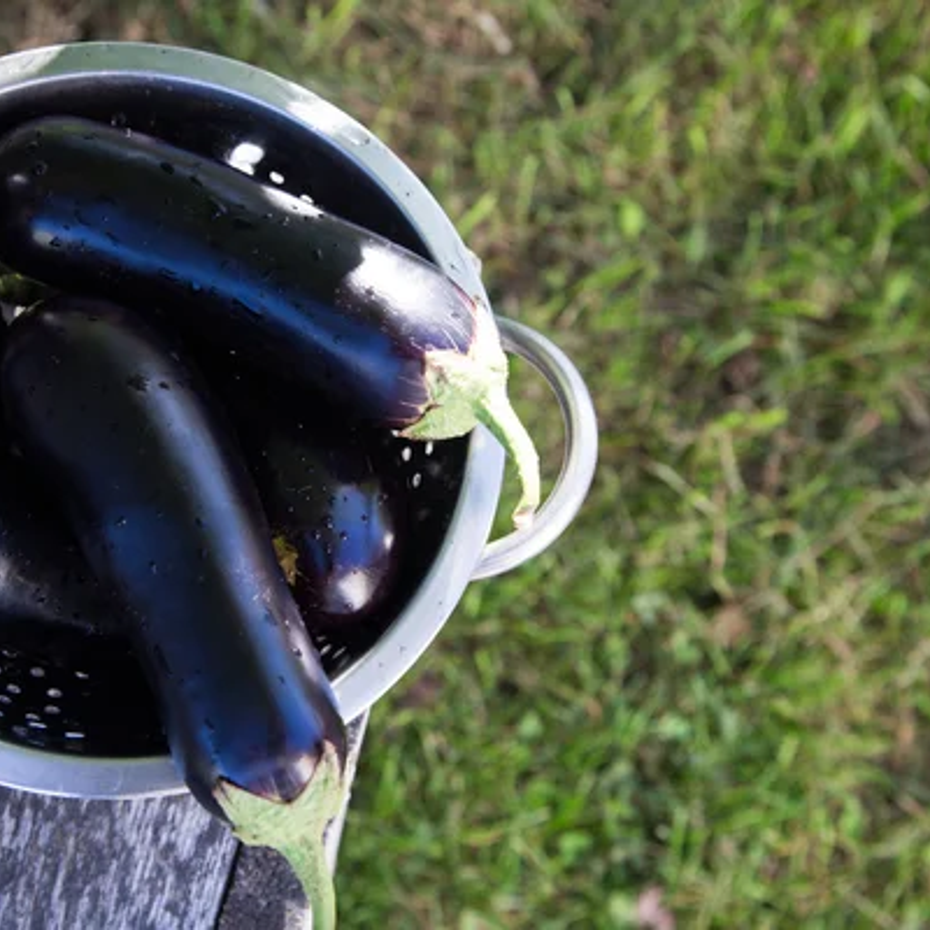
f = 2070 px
spatial distance the colander handle at pixel <573, 454> to the spot at <466, 484> (cm):
3.9
the eggplant at pixel <184, 566> depth from viewpoint (cm):
64.1
the spot at <73, 482> camera distance (cm):
66.1
Euclidean the eggplant at pixel <184, 566>–the spot at <133, 482> (cm):
3.2
sensor-to-colander handle at pixel <573, 454> distance (cm):
69.1
sensor-to-spot at <138, 391> distance (cm):
65.9
the spot at <466, 484> distance to camera (cm):
68.2
